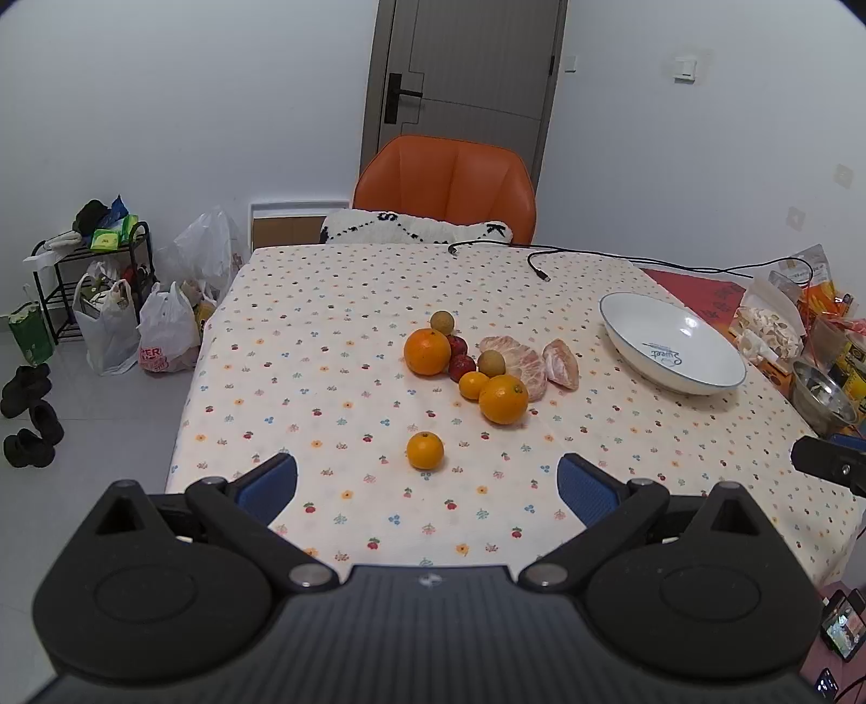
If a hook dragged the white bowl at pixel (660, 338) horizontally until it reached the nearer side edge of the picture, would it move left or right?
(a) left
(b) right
(b)
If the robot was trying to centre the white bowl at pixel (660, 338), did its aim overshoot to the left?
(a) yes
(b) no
(a)
